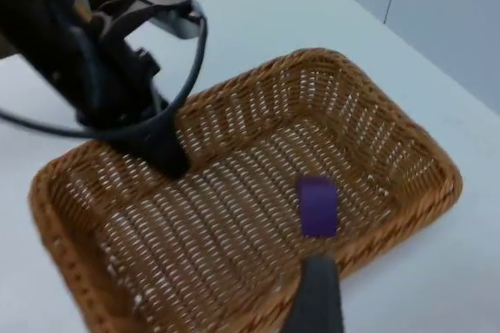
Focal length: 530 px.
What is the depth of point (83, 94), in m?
0.382
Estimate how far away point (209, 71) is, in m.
0.784
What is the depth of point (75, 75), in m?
0.371
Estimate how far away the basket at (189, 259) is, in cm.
51.7
